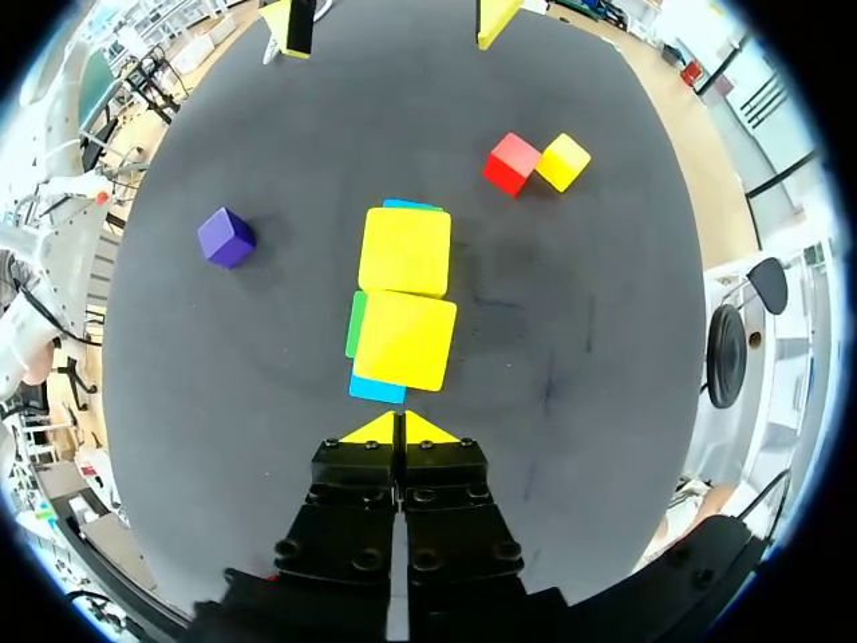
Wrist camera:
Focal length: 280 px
Say someone nudges the purple cube at x=228, y=240 straight toward the middle of the picture. Would it slide left or right? right
If the red cube at x=513, y=160 were pushed directly away from the purple cube at x=228, y=240, would it move to the right or left in the image? right
